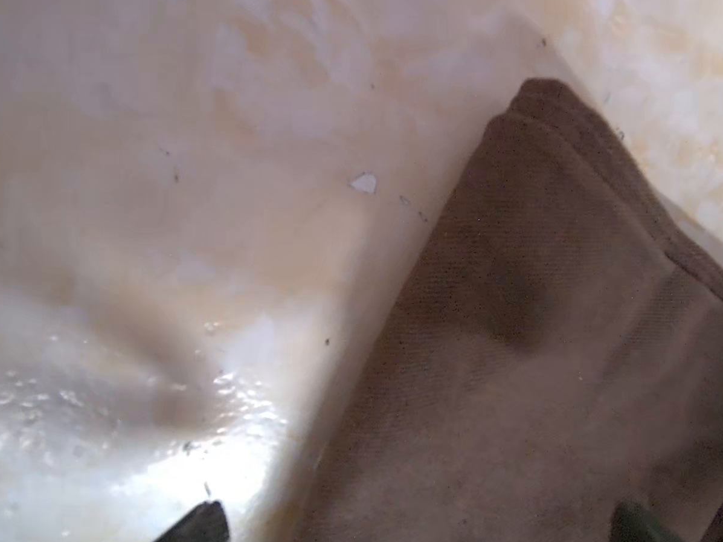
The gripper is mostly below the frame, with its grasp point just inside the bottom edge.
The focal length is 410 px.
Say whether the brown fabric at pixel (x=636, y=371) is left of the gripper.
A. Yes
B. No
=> B
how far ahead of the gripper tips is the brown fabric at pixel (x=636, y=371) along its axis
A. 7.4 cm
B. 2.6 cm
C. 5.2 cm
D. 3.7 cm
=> A
